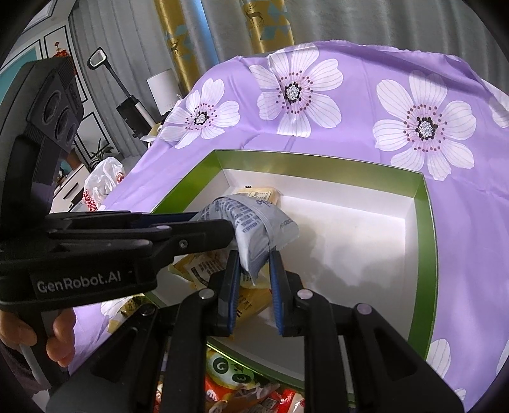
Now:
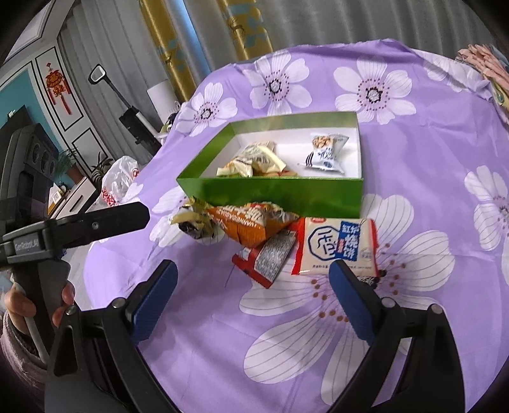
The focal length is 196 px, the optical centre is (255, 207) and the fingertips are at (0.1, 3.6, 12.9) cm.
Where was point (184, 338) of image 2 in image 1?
out of view
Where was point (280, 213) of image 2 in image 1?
[253, 390]
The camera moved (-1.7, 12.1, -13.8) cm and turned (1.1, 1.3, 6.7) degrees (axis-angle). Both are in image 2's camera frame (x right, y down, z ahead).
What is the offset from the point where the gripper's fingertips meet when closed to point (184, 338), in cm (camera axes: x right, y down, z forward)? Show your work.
In image 1: out of view, so can't triangulate
Depth by eye ≈ 17.3 cm
Right of the camera ≈ -8.0 cm
Down from the camera ≈ 14.7 cm
From the fingertips = (right, down, depth) − fingertips = (-8.0, 14.7, 17.3) − (0.1, 3.6, 12.9) = (-8.1, 11.1, 4.4) cm
Is that point where the fingertips would close? no
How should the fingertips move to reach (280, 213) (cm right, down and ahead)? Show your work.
In image 1: (253, 390)
Lens distortion: too large to triangulate
Depth by eye ≈ 22.6 cm
Right of the camera = (x − centre x) × depth ÷ focal length = (280 − 255) × 22.6 ÷ 196 = 2.9 cm
Down from the camera = (y − centre y) × depth ÷ focal length = (213 − 207) × 22.6 ÷ 196 = 0.7 cm
From the fingertips = (right, down, depth) − fingertips = (2.9, 0.7, 22.6) − (0.1, 3.6, 12.9) = (2.8, -2.9, 9.7) cm
Is that point where the fingertips would close? no
